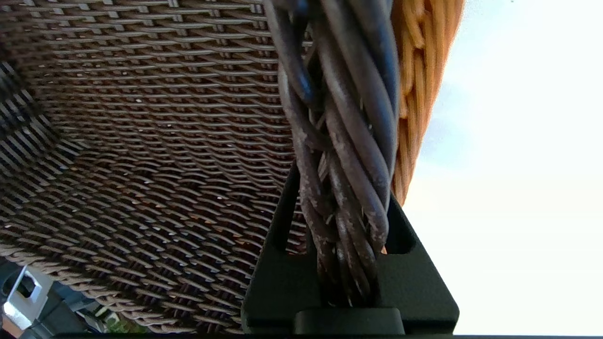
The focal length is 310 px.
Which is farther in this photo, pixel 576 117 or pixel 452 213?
pixel 452 213

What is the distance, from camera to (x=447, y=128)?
271 millimetres

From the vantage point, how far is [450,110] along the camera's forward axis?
0.263 meters

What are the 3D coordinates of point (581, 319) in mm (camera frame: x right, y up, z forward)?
(287, -153, 313)

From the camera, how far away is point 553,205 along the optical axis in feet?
0.877

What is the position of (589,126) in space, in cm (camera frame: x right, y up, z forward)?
(21.7, 3.3, 22.9)

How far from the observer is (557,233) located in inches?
10.96

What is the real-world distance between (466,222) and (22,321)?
2.022ft

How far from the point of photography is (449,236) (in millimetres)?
325

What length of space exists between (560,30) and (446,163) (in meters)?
0.126

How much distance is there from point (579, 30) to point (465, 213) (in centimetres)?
17.1

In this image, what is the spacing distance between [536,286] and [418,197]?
15.4 centimetres

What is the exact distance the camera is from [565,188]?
0.256 m

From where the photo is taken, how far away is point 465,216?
12.06 inches

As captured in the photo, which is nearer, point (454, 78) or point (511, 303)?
point (454, 78)

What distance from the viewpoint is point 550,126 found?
0.784ft

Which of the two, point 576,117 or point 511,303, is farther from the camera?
point 511,303

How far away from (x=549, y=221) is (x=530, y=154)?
2.81 inches

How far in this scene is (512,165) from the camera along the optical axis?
264mm

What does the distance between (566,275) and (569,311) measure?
5.1cm

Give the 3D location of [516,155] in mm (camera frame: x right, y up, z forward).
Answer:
(184, 14, 260)
